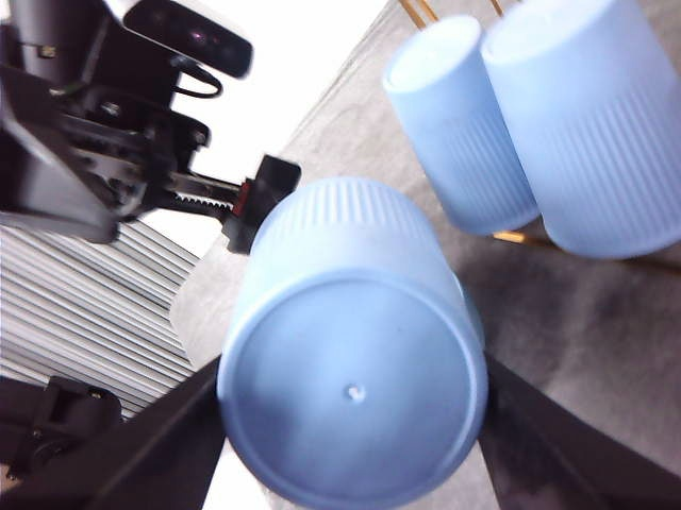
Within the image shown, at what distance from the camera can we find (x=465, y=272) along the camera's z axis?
0.35 m

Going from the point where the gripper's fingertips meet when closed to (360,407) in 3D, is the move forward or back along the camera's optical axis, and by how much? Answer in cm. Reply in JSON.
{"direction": "back", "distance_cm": 2.6}

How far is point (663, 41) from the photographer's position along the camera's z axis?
0.34m

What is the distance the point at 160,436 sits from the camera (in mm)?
84

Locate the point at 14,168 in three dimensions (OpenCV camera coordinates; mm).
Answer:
(-134, -34, 192)

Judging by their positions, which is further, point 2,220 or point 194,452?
point 2,220

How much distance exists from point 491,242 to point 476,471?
159mm

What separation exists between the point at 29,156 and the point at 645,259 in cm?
29.9

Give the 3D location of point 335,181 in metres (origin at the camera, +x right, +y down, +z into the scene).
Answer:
(-0.004, -0.021, 0.139)

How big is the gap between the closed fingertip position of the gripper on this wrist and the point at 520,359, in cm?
19.1

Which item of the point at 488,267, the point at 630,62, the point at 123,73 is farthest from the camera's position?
the point at 488,267

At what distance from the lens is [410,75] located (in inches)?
9.95

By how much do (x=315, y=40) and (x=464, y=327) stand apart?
0.85 m

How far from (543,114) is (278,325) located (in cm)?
15.4

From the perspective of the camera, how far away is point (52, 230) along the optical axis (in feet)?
0.66

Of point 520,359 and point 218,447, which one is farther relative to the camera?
point 520,359

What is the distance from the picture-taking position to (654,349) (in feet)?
0.77

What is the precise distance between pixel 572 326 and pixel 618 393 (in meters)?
0.05

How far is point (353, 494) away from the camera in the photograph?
0.333ft

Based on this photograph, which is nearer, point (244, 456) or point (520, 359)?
point (244, 456)

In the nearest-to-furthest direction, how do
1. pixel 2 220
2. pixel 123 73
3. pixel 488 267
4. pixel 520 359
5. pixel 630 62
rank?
pixel 630 62, pixel 2 220, pixel 123 73, pixel 520 359, pixel 488 267

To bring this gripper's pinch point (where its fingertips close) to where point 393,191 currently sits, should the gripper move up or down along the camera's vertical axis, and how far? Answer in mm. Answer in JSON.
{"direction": "up", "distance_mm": 48}

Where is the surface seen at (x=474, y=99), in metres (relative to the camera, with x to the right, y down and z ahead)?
(0.062, -0.077, 0.239)

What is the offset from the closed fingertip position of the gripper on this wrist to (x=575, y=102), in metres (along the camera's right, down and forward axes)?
(0.086, -0.088, 0.063)

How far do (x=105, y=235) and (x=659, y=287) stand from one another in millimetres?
267

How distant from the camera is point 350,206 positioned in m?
0.12

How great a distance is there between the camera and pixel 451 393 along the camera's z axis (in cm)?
9.7
